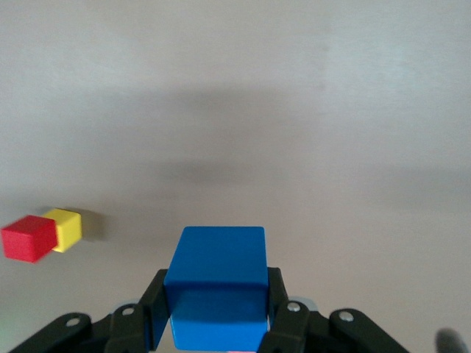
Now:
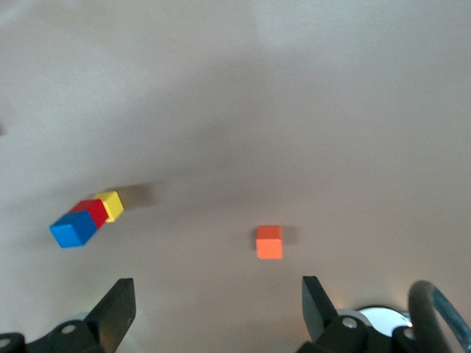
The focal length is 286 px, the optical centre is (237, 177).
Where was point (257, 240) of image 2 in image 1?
hidden
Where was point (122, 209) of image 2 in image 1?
[79, 238]
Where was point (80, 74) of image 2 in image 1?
[90, 65]
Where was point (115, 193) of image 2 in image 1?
[77, 215]
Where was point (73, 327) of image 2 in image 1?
on the gripper
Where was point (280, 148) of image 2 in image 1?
[298, 232]
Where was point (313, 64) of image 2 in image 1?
[371, 154]
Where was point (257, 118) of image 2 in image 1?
[284, 190]
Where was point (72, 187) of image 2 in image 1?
[25, 190]
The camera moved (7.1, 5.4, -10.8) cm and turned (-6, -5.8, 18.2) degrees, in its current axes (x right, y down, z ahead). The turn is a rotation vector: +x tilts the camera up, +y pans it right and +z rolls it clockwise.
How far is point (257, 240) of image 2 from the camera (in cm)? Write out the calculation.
Same point in image 1: hidden, so can't triangulate
Depth by eye ≈ 58.9 cm
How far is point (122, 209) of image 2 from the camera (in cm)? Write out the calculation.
Same point in image 1: (79, 238)
Lens distortion: small
Corrected for the turn = (79, 238) rotated by (6, 5.8, -18.2) degrees = (138, 244)
Shift in y = 244 − 209 = 35 px
Pixels from centre = 244 − 177 = 67 px
Depth = (focal length × move down − pixels from centre × move ahead) ÷ shift = (286 × 5.4 − 67 × (-10.8)) ÷ 35 = (1544.4 − (-723.6)) ÷ 35 = 2268 ÷ 35 = 64.8 cm
